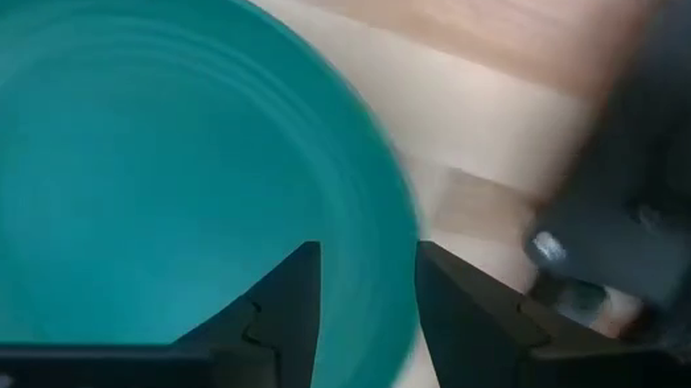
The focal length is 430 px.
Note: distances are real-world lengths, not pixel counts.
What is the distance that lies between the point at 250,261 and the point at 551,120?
0.471 feet

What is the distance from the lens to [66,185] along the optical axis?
0.186 meters

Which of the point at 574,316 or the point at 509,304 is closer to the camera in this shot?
the point at 509,304

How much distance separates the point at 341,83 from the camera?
6.73 inches

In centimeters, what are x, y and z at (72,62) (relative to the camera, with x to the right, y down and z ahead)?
(-11.0, -5.3, 16.6)

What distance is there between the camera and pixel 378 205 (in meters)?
0.185

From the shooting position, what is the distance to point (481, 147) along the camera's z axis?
0.182 meters

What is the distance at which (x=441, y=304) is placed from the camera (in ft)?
0.286

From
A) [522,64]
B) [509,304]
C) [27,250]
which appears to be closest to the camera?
[509,304]

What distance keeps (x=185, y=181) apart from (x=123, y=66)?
0.175 feet

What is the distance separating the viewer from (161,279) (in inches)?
7.99

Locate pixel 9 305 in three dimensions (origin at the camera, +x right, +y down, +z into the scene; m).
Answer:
(-0.165, 0.055, 0.204)

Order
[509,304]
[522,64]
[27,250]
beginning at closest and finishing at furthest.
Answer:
[509,304] → [522,64] → [27,250]

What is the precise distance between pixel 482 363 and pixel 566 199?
13.1 centimetres

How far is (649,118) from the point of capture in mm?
163

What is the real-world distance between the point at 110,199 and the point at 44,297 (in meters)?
0.065

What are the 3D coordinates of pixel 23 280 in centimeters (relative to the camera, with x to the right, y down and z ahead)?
(-15.6, 4.2, 20.0)

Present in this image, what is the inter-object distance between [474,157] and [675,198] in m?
0.070

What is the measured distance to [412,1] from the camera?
0.162 m

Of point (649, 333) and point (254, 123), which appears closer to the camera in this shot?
point (254, 123)

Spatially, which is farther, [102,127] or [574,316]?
[574,316]

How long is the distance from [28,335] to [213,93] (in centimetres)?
15.8

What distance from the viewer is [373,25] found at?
16.5cm
